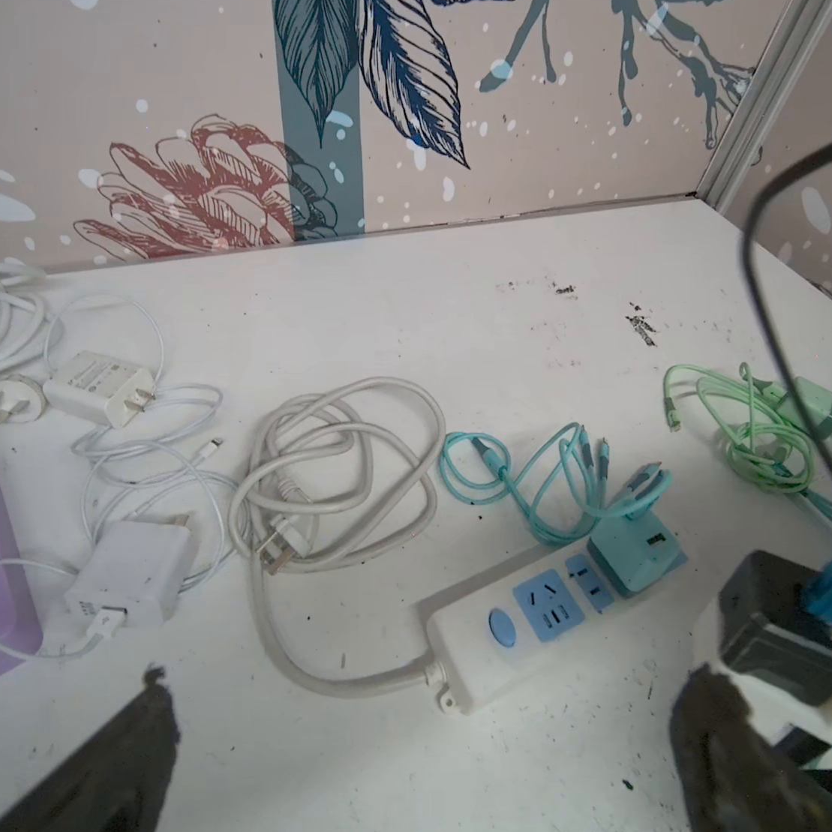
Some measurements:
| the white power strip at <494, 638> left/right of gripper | Right. |
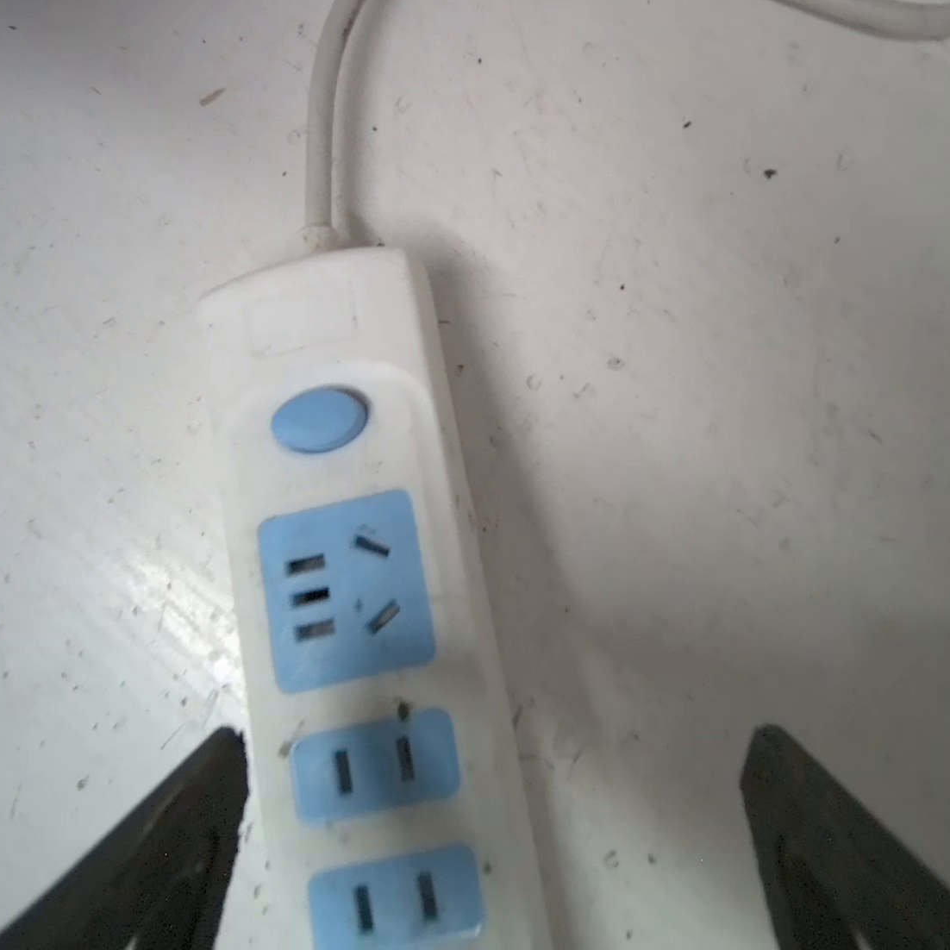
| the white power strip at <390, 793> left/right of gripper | Left. |
